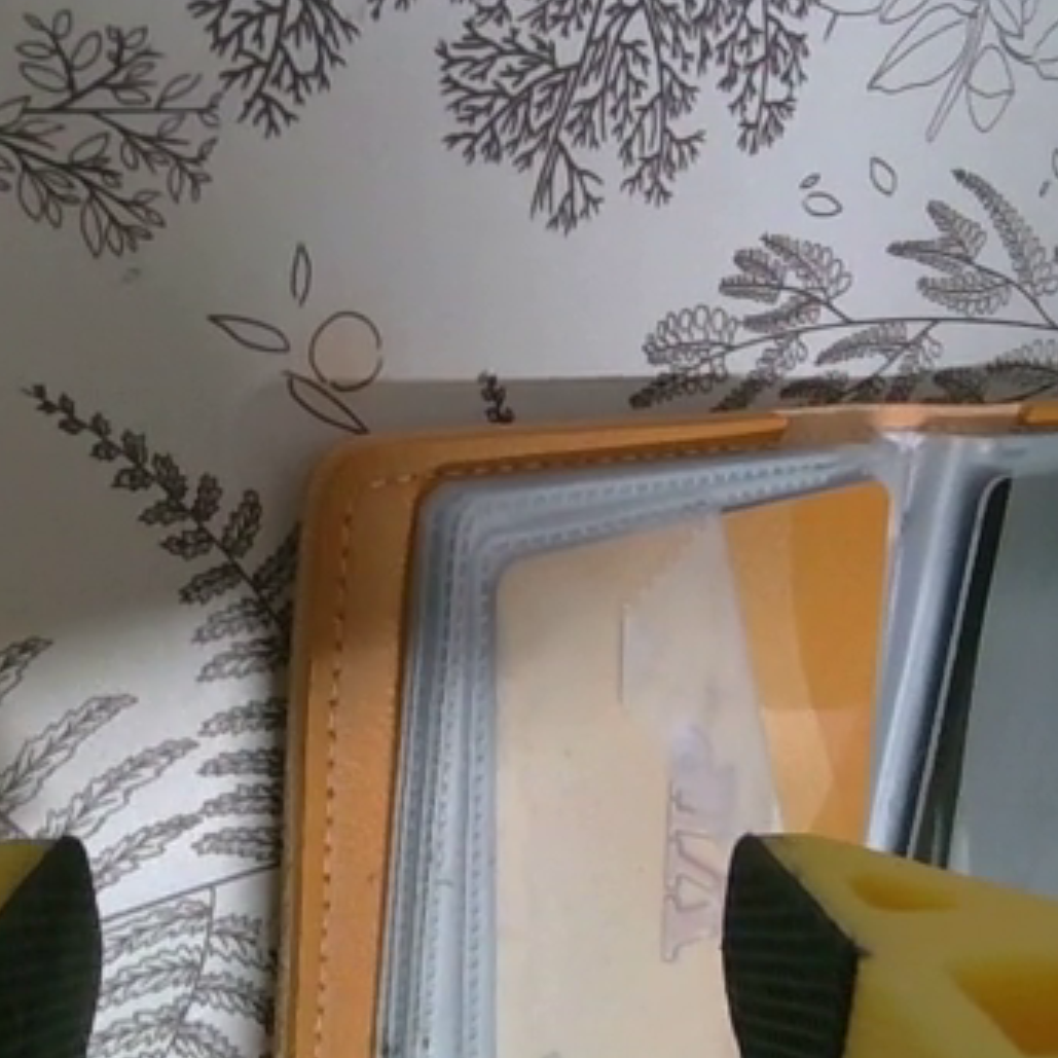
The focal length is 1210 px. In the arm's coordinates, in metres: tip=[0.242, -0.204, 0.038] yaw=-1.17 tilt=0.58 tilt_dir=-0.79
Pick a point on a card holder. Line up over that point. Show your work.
Card holder: at (377, 729)
Where the gripper would land: (295, 785)
Offset right in the image ≈ 0.008 m
Offset up in the image ≈ 0.003 m
Image right, in the arm's axes = (cos(yaw), sin(yaw)) = (cos(-1.17), sin(-1.17)) = (0.390, -0.921)
Image up, in the arm's axes = (-sin(yaw), cos(yaw)) = (0.921, 0.390)
Move = offset right × image right + offset up × image up = 0.008 × (0.390, -0.921) + 0.003 × (0.921, 0.390) = (0.006, -0.006) m
Target = tip + move = (0.242, -0.204) + (0.006, -0.006) = (0.248, -0.210) m
Length of the move = √(0.006² + (-0.006)²) = 0.008 m
Lined up already (within 0.02 m)? 0.008 < 0.02, so yes
